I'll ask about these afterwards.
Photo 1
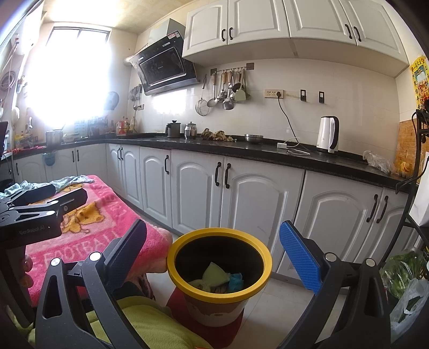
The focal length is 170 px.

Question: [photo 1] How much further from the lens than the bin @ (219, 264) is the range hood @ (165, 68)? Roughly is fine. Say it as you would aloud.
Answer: Ninety-one centimetres.

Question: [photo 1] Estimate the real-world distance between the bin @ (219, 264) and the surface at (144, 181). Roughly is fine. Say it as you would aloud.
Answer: One hundred one centimetres.

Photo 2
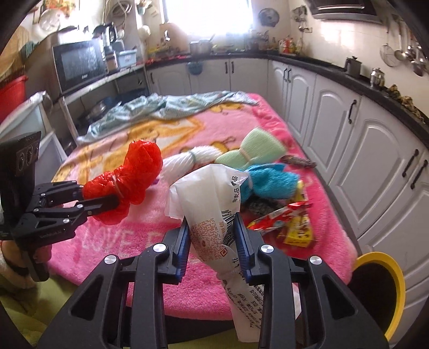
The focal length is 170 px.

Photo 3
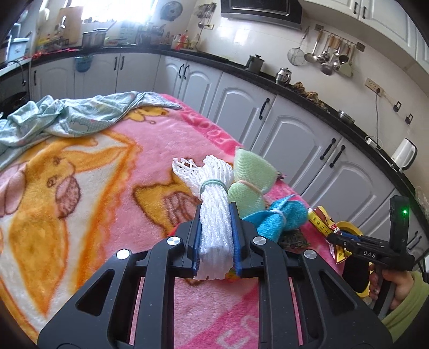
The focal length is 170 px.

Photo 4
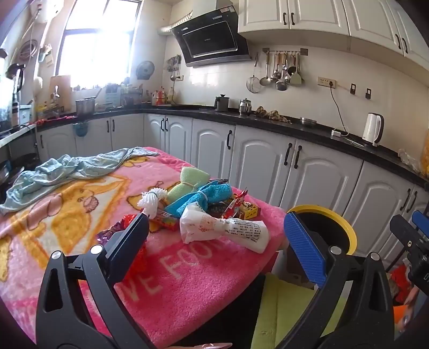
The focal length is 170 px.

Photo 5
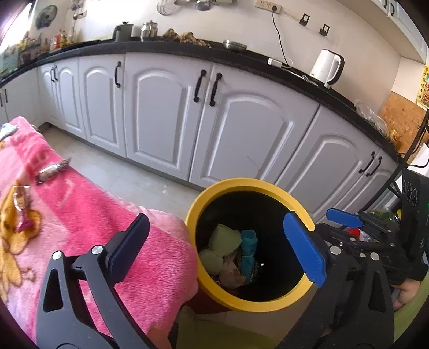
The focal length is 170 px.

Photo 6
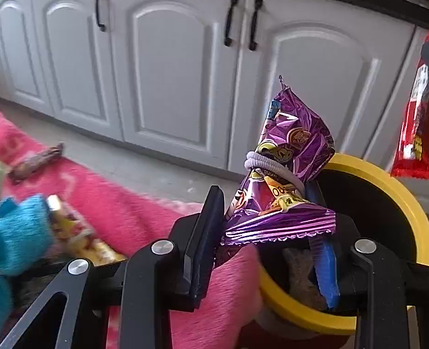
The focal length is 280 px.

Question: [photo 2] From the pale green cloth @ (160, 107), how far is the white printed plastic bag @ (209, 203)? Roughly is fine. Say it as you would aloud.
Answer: Sixty-two centimetres.

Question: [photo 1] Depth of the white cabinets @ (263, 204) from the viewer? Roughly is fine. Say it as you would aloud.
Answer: Seventy-four centimetres.

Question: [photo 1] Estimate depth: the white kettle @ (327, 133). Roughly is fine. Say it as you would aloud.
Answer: Seventy-nine centimetres.

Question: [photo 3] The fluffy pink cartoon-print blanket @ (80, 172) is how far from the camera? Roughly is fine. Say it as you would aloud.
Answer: Twenty-one centimetres.

